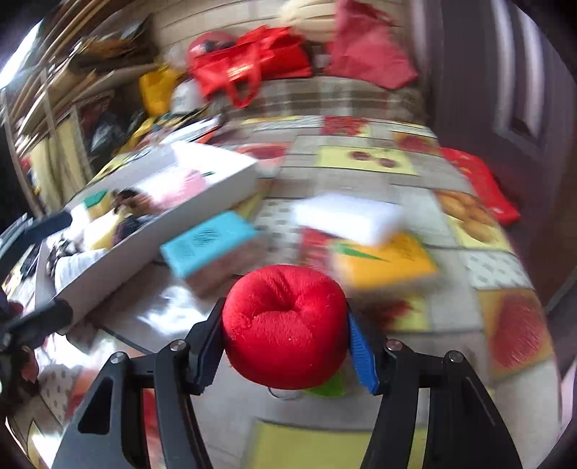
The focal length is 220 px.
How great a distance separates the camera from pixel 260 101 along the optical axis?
2.025ft

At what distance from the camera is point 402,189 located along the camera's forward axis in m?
0.250

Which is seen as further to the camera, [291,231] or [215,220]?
[291,231]

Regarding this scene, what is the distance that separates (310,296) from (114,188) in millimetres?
401

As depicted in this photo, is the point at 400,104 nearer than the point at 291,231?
No

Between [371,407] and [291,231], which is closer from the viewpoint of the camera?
[371,407]

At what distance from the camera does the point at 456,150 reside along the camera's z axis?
0.526 meters

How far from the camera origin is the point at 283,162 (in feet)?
1.074

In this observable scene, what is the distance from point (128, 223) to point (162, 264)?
0.184ft

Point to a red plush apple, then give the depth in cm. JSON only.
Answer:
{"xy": [285, 324], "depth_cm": 8.5}

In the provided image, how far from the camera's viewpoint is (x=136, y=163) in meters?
0.320

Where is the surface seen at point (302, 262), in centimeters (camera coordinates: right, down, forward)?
(1.3, 1.5, 18.0)

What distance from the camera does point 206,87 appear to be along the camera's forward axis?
58.8 centimetres

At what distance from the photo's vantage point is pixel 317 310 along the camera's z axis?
9.0 cm

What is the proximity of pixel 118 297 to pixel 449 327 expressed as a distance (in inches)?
10.80

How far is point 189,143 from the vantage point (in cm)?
33.2

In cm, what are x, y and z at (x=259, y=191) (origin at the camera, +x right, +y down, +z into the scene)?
(-3.4, -6.6, 27.0)

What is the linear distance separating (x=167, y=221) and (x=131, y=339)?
4.31 inches

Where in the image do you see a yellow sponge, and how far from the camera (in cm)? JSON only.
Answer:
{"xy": [389, 259], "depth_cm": 13.6}

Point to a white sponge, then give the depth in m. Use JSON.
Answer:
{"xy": [348, 216], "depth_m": 0.161}

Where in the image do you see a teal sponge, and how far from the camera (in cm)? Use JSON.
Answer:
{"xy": [209, 245], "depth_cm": 16.0}
